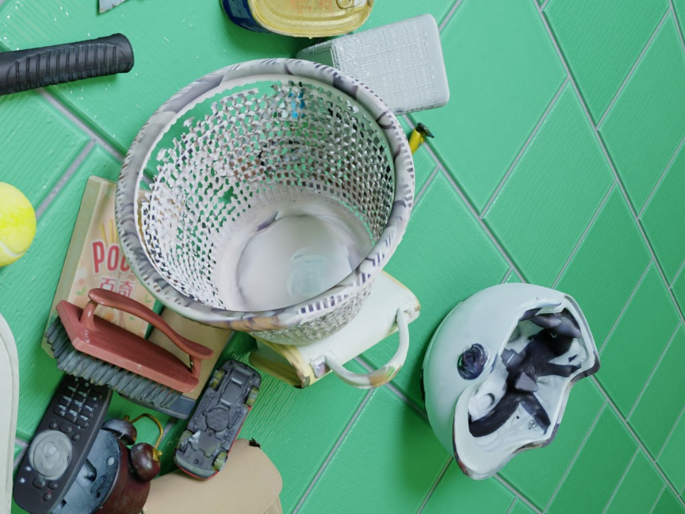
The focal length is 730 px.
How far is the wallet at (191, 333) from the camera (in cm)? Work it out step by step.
Edges: (195, 322), (162, 413)
True size ~ 9.3 cm
Size in the image = sqrt((195 - 162)**2 + (413 - 322)**2) = 97 px
Depth = focal length * true size / size in the image = 730 * 9.3 / 97 = 70.0 cm
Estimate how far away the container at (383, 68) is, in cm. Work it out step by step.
Edges: (296, 58), (435, 21)
True size ~ 13.9 cm
Size in the image = sqrt((435 - 296)**2 + (58 - 21)**2) = 144 px
Depth = focal length * true size / size in the image = 730 * 13.9 / 144 = 70.5 cm
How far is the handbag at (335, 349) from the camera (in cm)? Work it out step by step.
Edges: (257, 369), (407, 286)
True size ~ 17.1 cm
Size in the image = sqrt((407 - 257)**2 + (369 - 286)**2) = 171 px
Depth = focal length * true size / size in the image = 730 * 17.1 / 171 = 73.0 cm
